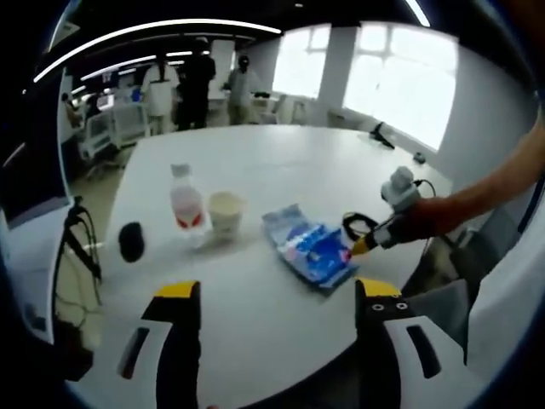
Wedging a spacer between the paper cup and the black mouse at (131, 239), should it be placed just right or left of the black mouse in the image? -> right
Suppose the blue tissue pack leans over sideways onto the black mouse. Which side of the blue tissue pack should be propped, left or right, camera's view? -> left
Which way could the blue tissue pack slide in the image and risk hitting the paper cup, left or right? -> left
